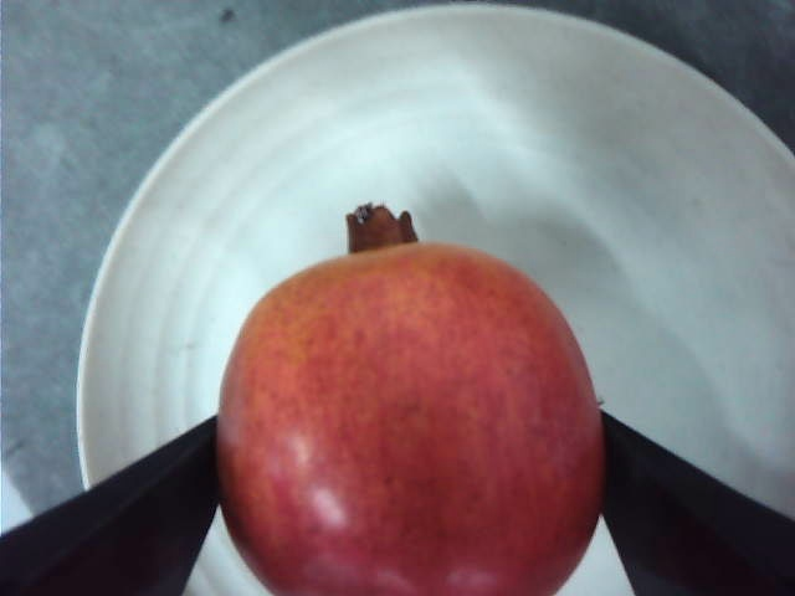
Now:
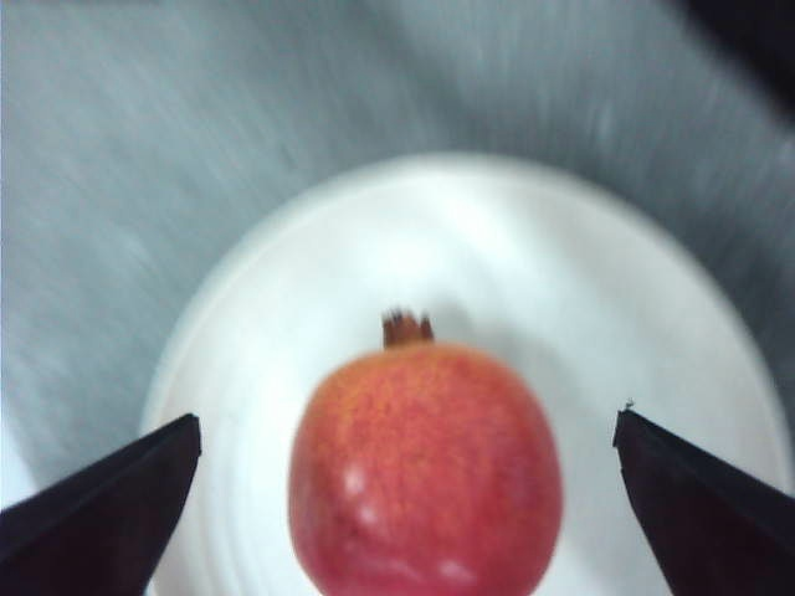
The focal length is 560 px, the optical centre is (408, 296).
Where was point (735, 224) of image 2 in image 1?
out of view
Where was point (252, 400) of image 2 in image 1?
[211, 325]
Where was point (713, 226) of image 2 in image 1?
[793, 76]
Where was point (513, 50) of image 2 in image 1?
out of view
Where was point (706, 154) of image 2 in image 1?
out of view
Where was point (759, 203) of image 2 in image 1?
out of view
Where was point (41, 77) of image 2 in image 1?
out of view
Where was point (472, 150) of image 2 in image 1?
out of view
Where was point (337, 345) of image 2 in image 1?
[307, 256]
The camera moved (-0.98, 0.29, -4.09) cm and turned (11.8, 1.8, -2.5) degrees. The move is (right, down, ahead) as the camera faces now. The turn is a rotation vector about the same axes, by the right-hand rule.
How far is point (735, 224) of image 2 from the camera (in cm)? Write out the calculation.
Same point in image 1: out of view, so can't triangulate
Depth by eye ≈ 19.8 cm
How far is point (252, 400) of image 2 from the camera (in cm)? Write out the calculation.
Same point in image 1: (211, 325)
Lens distortion: small
Corrected for the turn = (211, 325) rotated by (-11.8, -1.8, 2.5) degrees = (181, 435)
Shift in x = 181 - 252 = -71 px
Pixels from centre = 181 - 408 = -227 px
Depth = (focal length × move right - pixels from centre × move ahead) / shift = (560 × (-0.98) - (-227) × (-4.09)) / (-71) = (-548.8 - 928.43) / (-71) = -1477.23 / (-71) = 20.8 cm
